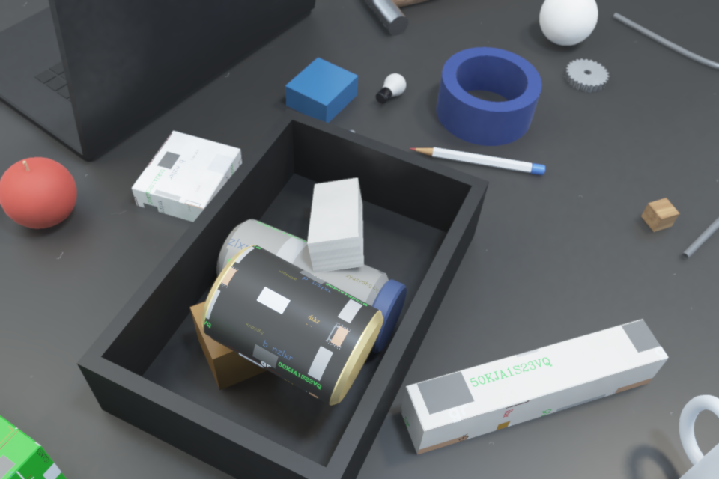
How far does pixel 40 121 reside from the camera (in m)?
0.73

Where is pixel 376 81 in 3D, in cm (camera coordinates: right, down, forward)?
(1.9, -18.1, 81.4)

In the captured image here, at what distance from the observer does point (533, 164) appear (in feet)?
2.39

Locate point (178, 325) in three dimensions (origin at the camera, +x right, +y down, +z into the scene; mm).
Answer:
(-151, 72, 598)

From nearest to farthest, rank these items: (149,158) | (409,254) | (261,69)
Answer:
(409,254)
(149,158)
(261,69)

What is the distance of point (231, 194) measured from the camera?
0.60 meters

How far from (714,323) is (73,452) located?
1.779ft

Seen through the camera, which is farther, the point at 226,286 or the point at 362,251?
the point at 362,251

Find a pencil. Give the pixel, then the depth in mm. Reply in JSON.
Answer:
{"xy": [483, 160], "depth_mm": 731}

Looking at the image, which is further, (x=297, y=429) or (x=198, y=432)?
(x=297, y=429)

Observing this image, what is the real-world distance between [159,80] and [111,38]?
99 mm

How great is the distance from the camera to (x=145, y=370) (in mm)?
573

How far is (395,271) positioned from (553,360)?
16.5 centimetres

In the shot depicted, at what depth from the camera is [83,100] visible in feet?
2.11

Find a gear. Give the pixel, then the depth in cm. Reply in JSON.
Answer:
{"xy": [586, 75], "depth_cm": 82.1}

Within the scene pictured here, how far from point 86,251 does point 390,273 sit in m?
0.28

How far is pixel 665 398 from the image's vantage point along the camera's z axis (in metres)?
0.58

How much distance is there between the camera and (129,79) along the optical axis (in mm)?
677

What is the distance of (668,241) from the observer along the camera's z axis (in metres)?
0.69
